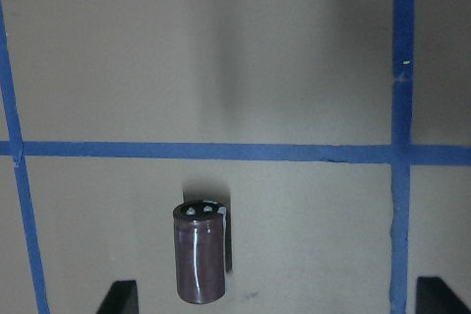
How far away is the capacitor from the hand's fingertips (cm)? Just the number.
9.1
